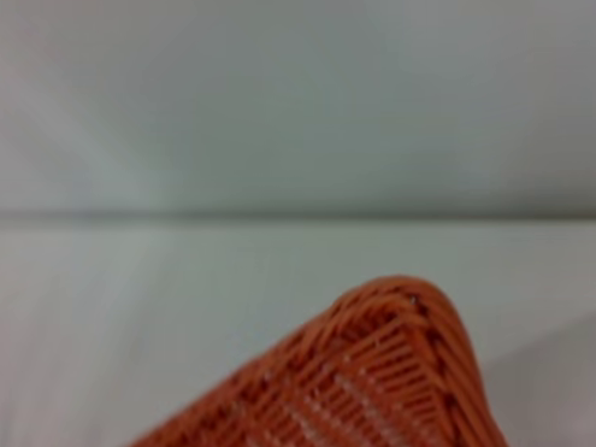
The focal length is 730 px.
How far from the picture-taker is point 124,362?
21.27 inches

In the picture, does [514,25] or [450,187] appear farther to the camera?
[450,187]

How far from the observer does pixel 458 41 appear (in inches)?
13.80

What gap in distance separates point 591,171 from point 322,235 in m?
0.196

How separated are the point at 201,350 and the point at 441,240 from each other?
18.3 centimetres

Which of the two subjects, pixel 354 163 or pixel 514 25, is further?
pixel 354 163

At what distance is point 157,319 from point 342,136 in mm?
210

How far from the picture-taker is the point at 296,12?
36.3 cm

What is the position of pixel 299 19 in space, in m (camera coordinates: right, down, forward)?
(0.001, -0.102, 0.367)

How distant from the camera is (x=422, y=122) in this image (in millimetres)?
412

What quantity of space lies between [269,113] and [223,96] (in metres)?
0.029

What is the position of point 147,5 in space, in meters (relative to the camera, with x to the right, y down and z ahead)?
(-0.079, -0.115, 0.390)

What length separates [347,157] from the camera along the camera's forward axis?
46.5cm

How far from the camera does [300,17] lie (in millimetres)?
365

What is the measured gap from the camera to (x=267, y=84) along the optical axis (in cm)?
42.1

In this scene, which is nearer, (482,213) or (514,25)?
(514,25)

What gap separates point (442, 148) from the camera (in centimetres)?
42.8
